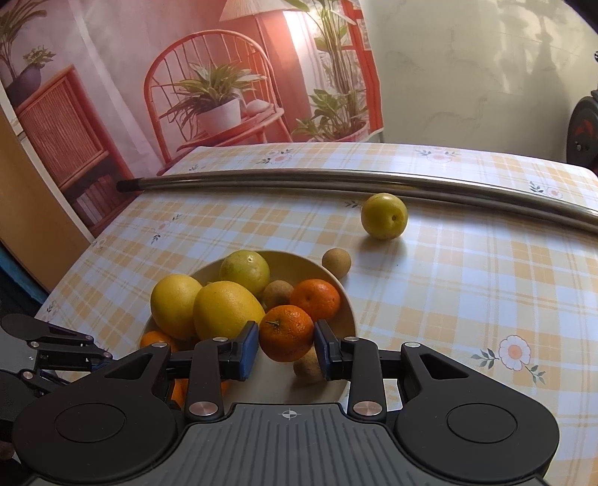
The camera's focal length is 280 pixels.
camera-to-pixel (x=376, y=223) minus camera-to-pixel (x=491, y=372) in centimetres? Answer in a sentence.
=> Pixel (x=376, y=223) sits 9.7 centimetres further back.
Does pixel (x=85, y=436) lie farther from the camera than pixel (x=270, y=209)? Return a boolean.
=> False
How far back from the lens is pixel (x=355, y=98) in centimetres? Tell me briefly.
=> About 95.3 centimetres from the camera.
